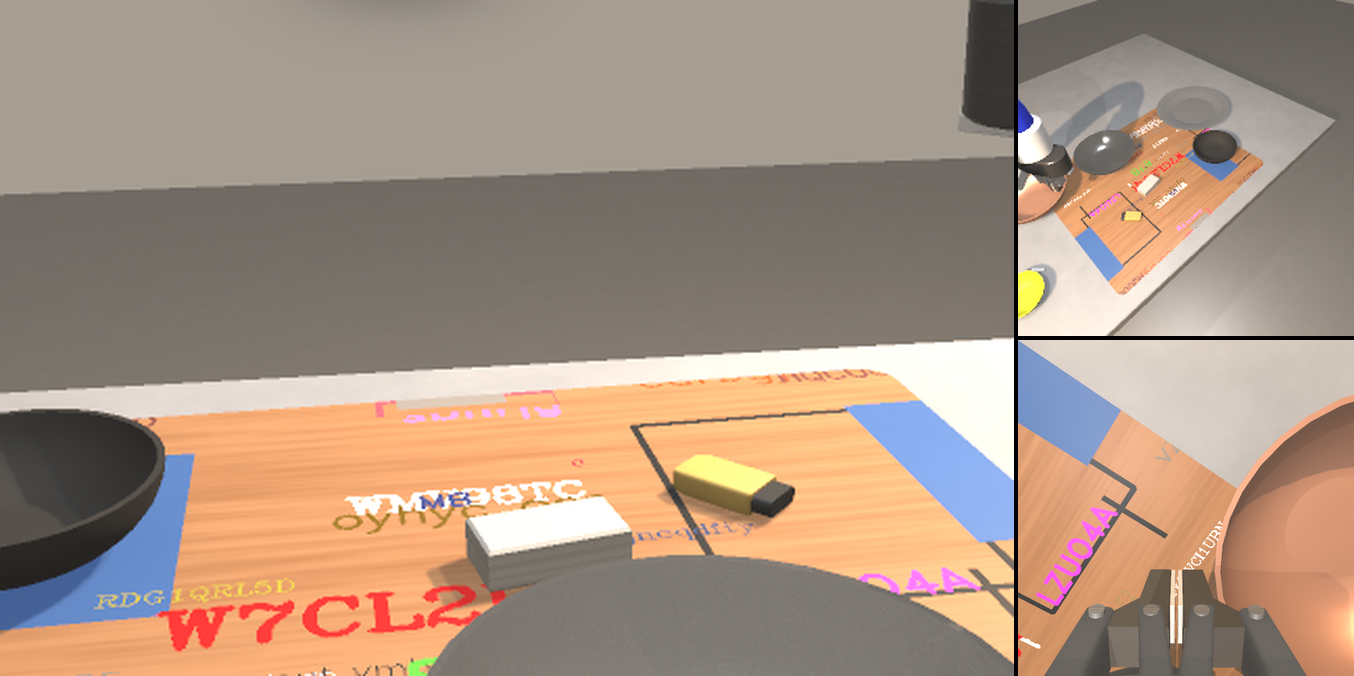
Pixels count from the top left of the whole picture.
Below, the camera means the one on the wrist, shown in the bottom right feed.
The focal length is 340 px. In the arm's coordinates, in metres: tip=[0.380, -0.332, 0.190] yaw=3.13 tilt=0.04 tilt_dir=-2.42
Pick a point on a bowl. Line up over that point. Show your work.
Bowl: at (1325, 537)
Going straight down, the gripper lands at: (1171, 505)
Gap right in the image ~ 0.102 m
Gap up in the image ~ -0.022 m
Image right, in the arm's axes = (cos(yaw), sin(yaw)) = (cos(3.13), sin(3.13)) = (-1.000, 0.012)
Image up, in the arm's axes = (-sin(yaw), cos(yaw)) = (-0.012, -1.000)
Move = gap right * image right + gap up * image up = 0.102 * (-1.000, 0.012) + (-0.022) * (-0.012, -1.000) = (-0.102, 0.023) m
New position = tip + move = (0.380, -0.332) + (-0.102, 0.023) = (0.278, -0.309) m
Distance to move = sqrt((-0.102)**2 + 0.023**2) = 0.105 m
Lined up before moving (within 0.02 m)? 0.105 >= 0.02, so no
